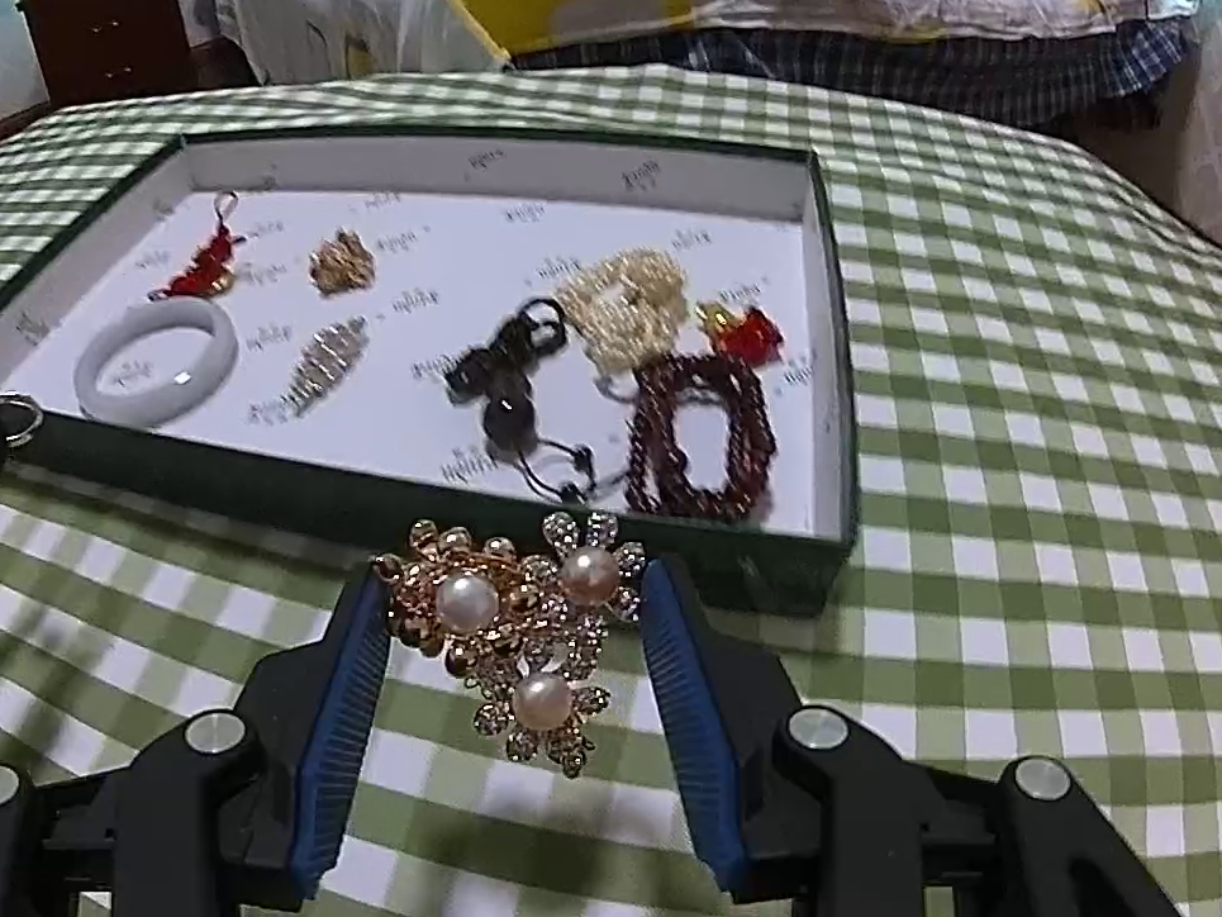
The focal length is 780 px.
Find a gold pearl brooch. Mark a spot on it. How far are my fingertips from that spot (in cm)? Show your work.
Where the fingertips would meet: at (517, 608), depth ≈ 12.9 cm
Gold pearl brooch: at (519, 630), depth ≈ 11.6 cm
Forward = object depth - fingertip depth = 11.6 - 12.9 = -1.3 cm
Right of the fingertips ≈ 0.0 cm
Down from the fingertips ≈ 0.0 cm
Total distance = √(forward² + right² + down²) = √((-1.3)² + 0.0² + 0.0²) = 1.3 cm
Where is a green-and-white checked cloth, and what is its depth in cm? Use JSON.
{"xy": [1166, 543], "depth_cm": 18.3}
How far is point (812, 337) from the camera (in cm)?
26.0
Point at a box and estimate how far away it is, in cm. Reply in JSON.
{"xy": [476, 223], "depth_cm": 34.3}
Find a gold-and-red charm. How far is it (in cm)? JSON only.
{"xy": [743, 338], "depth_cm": 25.5}
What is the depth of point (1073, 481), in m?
0.207
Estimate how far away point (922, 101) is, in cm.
78.5
